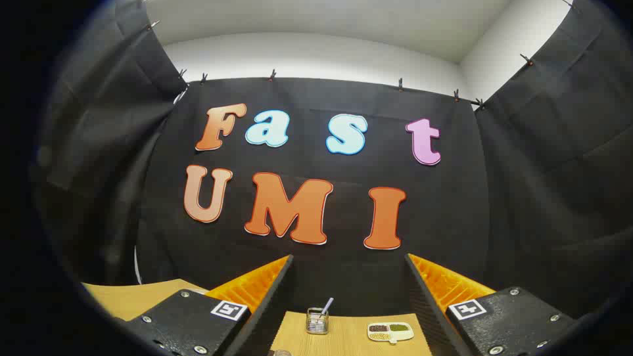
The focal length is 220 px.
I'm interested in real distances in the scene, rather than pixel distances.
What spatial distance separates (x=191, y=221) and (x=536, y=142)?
1.595 m

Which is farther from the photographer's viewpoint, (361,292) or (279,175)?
(279,175)

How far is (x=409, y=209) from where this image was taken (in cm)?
78.1

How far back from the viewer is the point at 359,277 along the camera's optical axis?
0.717 metres

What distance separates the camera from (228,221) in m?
0.846

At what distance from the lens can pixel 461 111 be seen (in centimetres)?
97.5

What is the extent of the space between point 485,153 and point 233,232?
1.283 metres

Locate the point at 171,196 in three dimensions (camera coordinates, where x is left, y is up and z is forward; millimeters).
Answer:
(773, -115, 943)

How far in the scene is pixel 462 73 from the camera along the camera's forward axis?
1676 mm

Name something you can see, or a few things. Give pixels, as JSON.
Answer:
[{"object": "flat pale dish", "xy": [390, 332]}, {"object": "small wire holder", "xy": [317, 320]}]

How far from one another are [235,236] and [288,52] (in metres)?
1.905

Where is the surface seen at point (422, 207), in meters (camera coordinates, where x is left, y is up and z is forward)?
(-0.416, -0.142, 0.778)

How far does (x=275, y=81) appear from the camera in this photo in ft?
3.824

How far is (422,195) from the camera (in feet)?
2.617

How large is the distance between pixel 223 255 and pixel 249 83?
111.9 centimetres

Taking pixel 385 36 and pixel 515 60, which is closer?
pixel 515 60

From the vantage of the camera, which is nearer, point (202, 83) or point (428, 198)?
point (428, 198)

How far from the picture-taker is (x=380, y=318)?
25.13 inches
